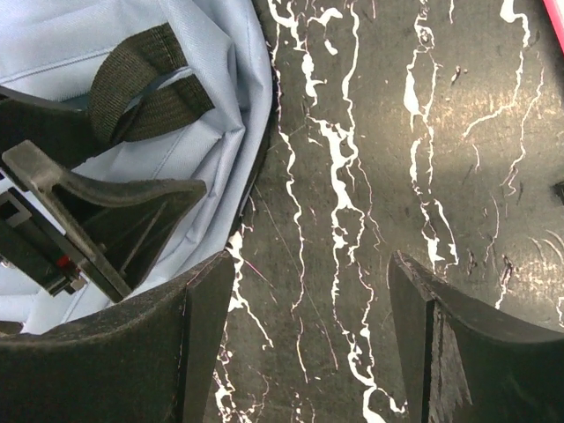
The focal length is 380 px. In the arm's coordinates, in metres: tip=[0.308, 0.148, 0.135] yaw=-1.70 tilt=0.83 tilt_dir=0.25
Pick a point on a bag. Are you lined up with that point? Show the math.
Bag: pixel (36, 44)
Where the gripper would land, going straight down: (381, 221)
Offset right in the picture ≈ -0.179 m
Offset up in the picture ≈ 0.108 m
Picture right, in the arm's axes = (cos(yaw), sin(yaw)) = (cos(-1.70), sin(-1.70)) = (-0.129, -0.992)
Picture up, in the arm's axes = (-sin(yaw), cos(yaw)) = (0.992, -0.129)
Move = offset right × picture right + offset up × picture up = -0.179 × (-0.129, -0.992) + 0.108 × (0.992, -0.129) = (0.130, 0.164) m
Target = tip + move = (0.308, 0.148) + (0.130, 0.164) = (0.438, 0.312) m
Distance to move = √(0.130² + 0.164²) = 0.209 m
Lined up (within 0.02 m)? 0.209 ≥ 0.02, so no
